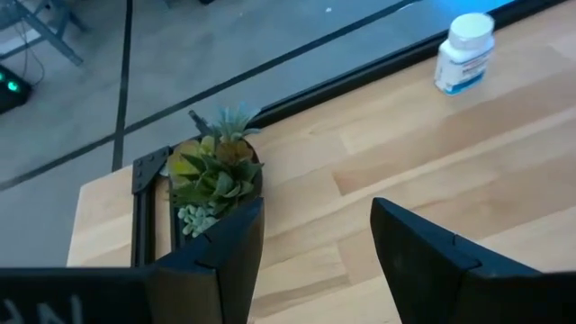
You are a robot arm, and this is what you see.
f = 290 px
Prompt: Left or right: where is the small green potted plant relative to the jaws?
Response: left

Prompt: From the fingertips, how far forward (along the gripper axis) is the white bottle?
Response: 9.5 inches

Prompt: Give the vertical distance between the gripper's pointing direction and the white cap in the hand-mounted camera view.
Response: up by 3.5 inches

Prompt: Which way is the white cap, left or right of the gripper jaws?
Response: right

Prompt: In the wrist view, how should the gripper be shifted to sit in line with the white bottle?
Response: right by 7.0 inches / up by 2.6 inches

